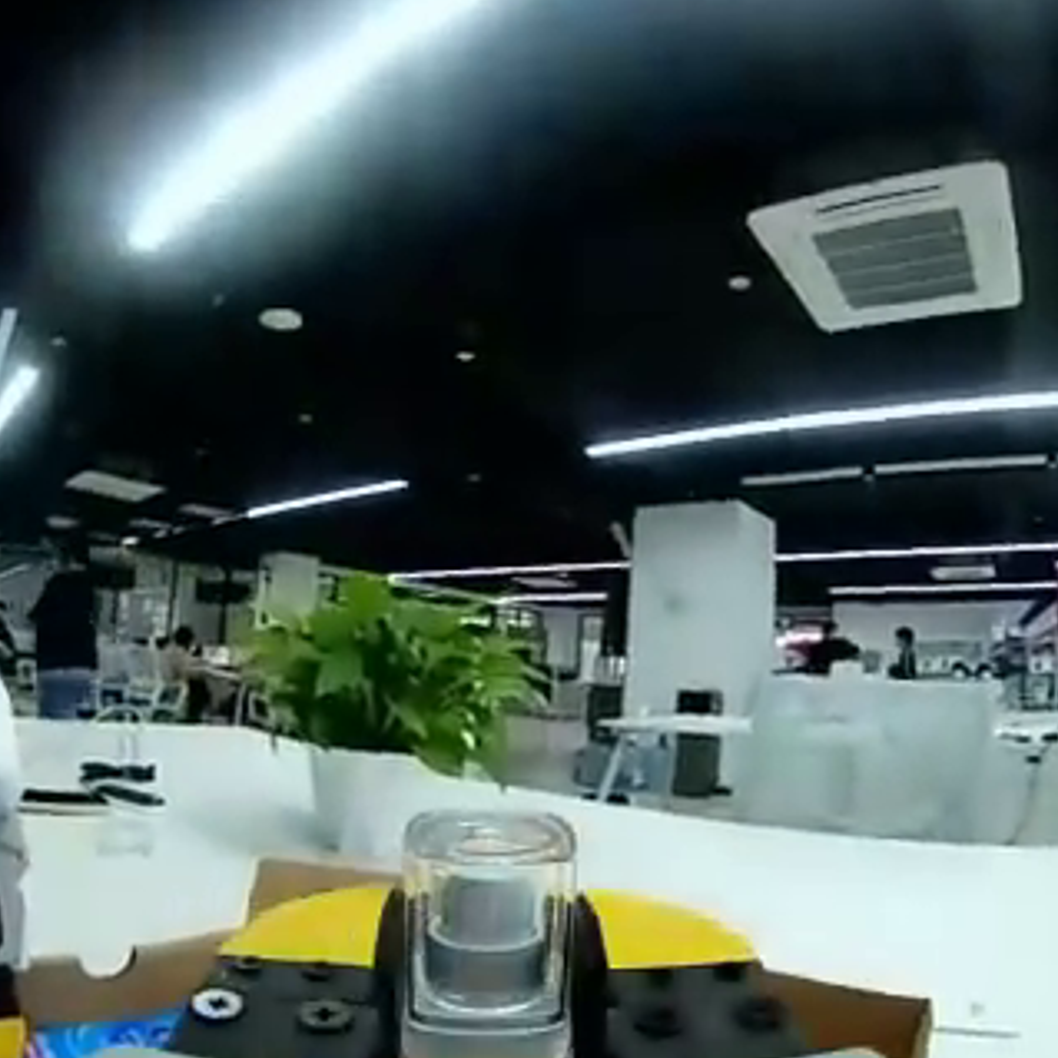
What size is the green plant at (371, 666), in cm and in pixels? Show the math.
Physical size ≈ 34.5 cm
Edge pixels: (253, 642), (529, 699)
Size in pixels = √((529 − 253)² + (699 − 642)²) = 282 px
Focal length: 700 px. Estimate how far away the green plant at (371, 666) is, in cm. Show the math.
Distance from the camera = focal length × physical size / size in pixels = 700 × 34.5 / 282 = 85.6 cm
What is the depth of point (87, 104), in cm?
176.2
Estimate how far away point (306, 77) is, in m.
1.754
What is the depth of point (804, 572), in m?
5.114
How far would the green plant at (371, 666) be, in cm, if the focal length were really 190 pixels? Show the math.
Distance from the camera = focal length × physical size / size in pixels = 190 × 34.5 / 282 = 23.2 cm
